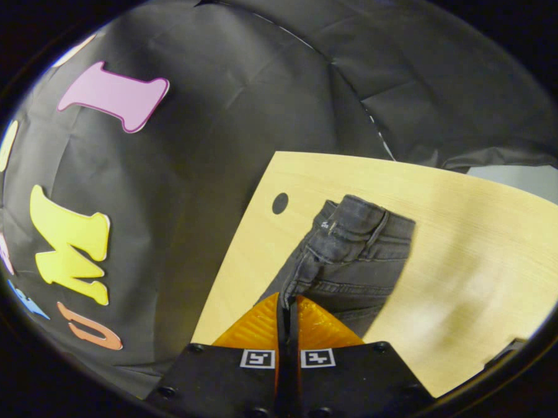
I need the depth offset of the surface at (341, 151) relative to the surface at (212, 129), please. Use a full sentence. The surface at (341, 151) is farther from the camera than the surface at (212, 129) by 215 mm.
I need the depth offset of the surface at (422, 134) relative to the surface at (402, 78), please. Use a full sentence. The surface at (422, 134) is farther from the camera than the surface at (402, 78) by 195 mm.
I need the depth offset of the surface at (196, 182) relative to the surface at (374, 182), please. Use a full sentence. The surface at (196, 182) is farther from the camera than the surface at (374, 182) by 192 mm.
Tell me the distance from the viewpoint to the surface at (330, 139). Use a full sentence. The camera sees the surface at (330, 139) at a depth of 637 mm.
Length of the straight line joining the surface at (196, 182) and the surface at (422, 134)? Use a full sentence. The surface at (196, 182) and the surface at (422, 134) are 909 mm apart.
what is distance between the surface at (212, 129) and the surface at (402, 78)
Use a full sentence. Measured point to point, the surface at (212, 129) and the surface at (402, 78) are 674 mm apart.
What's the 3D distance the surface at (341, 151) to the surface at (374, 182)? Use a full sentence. A straight line from the surface at (341, 151) to the surface at (374, 182) would be 441 mm long.
